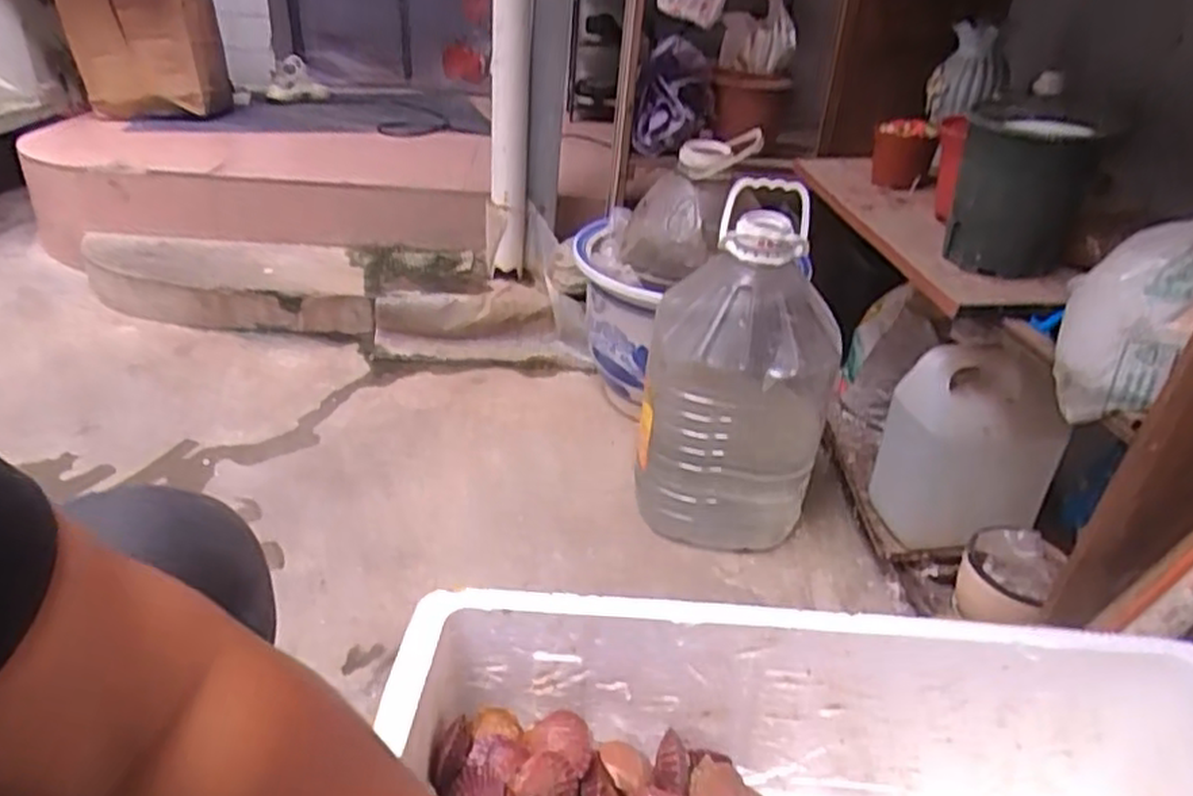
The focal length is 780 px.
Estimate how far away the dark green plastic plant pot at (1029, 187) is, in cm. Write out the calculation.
Edges: (1047, 97), (1010, 279)
Physical size ≈ 21.4 cm
Size in pixels = √((1047 − 1010)² + (279 − 97)²) = 186 px
Distance = focal length × physical size ÷ size in pixels = 780 × 21.4 ÷ 186 = 89.7 cm
